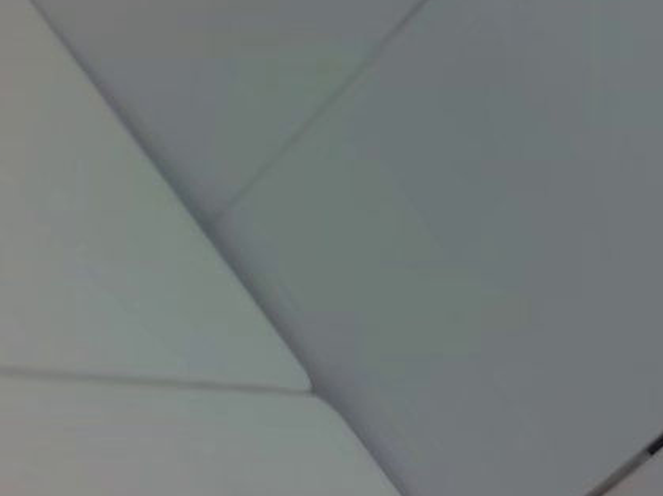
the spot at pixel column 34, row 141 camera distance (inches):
29.2
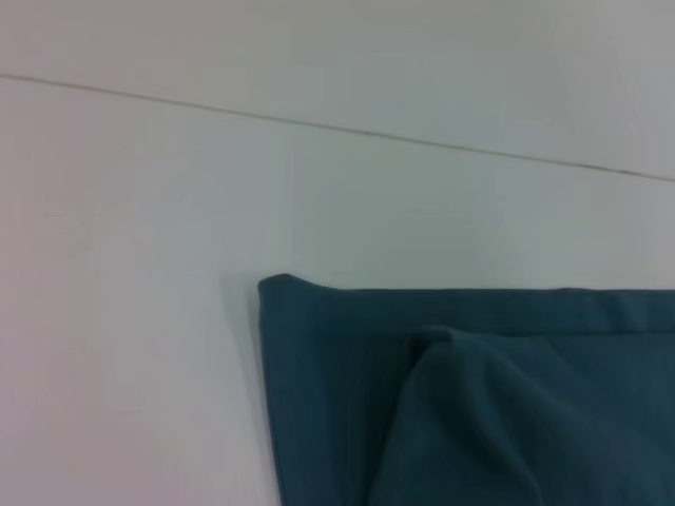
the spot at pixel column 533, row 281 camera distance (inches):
12.3
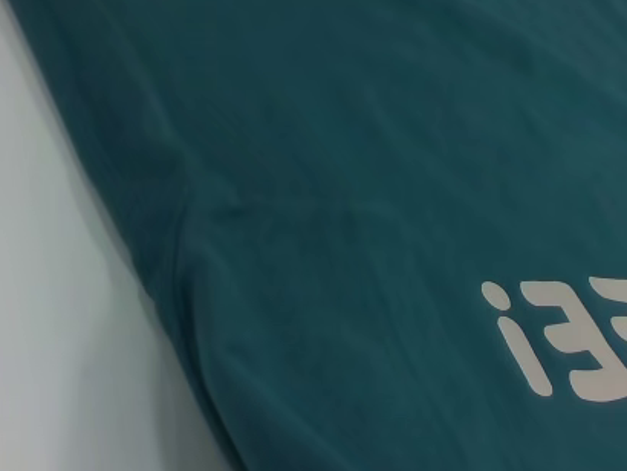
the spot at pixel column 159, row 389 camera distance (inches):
10.3
